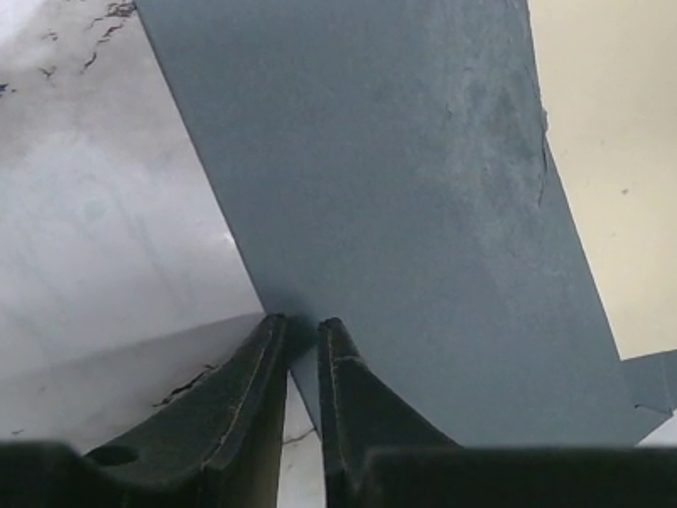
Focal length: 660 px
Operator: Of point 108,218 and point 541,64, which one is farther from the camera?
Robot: The more distant is point 541,64.
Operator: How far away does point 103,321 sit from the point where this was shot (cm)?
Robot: Looks like 13.6 cm.
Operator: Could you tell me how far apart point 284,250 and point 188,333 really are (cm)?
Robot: 2.8 cm or so.
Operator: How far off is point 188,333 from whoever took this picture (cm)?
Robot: Close to 14.4 cm.
